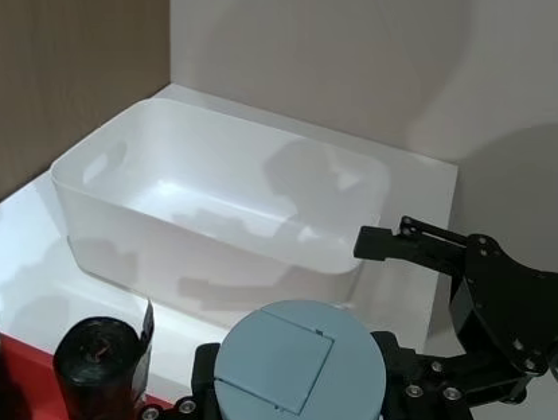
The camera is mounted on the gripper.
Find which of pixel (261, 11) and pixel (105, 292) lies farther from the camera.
Pixel (261, 11) lies farther out.

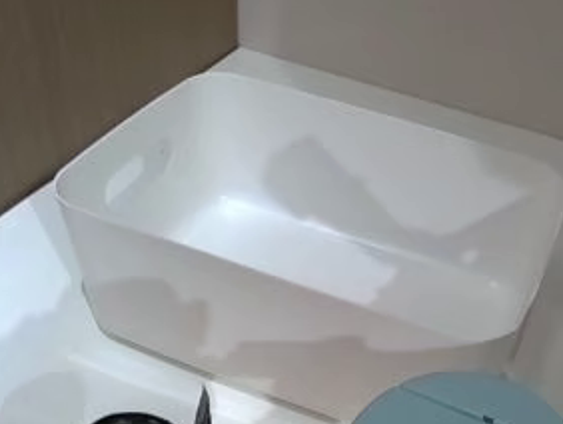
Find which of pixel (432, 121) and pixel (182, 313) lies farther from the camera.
Pixel (432, 121) lies farther out.

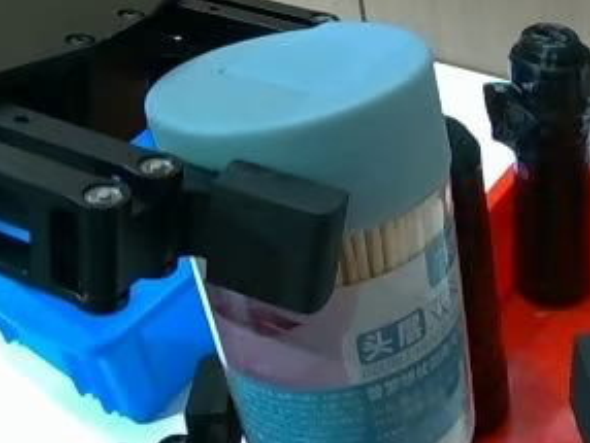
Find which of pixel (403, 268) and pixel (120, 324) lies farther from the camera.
Pixel (120, 324) lies farther out.

